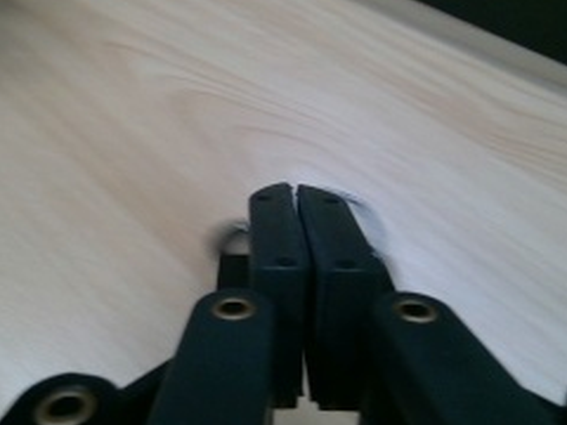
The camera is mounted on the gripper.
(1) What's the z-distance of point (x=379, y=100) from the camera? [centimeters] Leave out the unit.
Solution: 17.9
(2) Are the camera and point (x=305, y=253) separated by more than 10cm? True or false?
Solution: false
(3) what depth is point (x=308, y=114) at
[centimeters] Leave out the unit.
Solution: 17.8
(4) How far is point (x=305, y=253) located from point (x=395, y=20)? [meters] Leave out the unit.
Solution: 0.147
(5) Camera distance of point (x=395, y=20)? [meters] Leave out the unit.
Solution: 0.200
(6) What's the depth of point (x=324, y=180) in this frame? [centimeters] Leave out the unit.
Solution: 16.4
